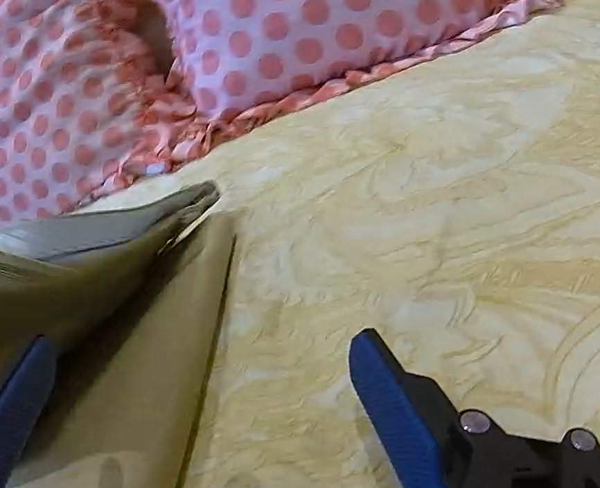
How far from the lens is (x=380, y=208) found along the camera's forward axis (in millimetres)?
219

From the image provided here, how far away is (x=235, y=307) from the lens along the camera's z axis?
20.5 centimetres

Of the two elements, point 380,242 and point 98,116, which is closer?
point 380,242

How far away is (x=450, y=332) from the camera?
146 millimetres

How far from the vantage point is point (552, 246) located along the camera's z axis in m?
0.15

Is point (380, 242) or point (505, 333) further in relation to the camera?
point (380, 242)

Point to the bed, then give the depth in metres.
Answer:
(482, 217), 0.182 metres

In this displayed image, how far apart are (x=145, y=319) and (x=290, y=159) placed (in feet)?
0.58

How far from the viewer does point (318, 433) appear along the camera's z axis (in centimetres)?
13.0

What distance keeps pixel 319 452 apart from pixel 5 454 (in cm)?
9.2

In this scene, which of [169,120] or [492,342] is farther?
[169,120]

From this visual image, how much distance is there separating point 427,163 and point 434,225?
0.186 ft

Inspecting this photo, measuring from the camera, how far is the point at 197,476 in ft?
0.43

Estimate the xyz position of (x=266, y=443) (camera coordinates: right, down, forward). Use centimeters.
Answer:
(-0.9, 6.8, 13.4)

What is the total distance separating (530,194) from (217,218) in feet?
0.62

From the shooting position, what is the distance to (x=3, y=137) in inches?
18.48

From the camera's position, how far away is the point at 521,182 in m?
0.19

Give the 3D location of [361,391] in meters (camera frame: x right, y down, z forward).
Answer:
(0.017, 0.038, 0.107)
